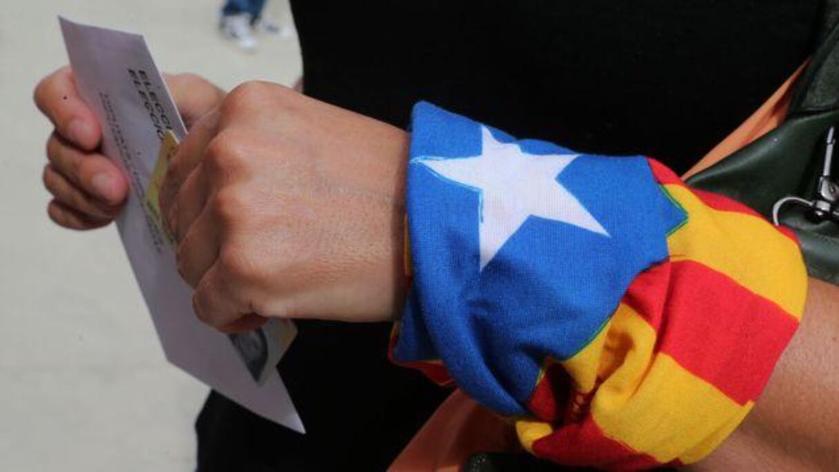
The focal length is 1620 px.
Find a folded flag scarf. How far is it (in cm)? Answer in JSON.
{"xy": [590, 294], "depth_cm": 57.2}
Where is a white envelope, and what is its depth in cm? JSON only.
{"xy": [147, 250], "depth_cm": 80.5}
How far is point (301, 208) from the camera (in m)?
0.61
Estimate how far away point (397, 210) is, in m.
0.61
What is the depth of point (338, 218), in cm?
60.8
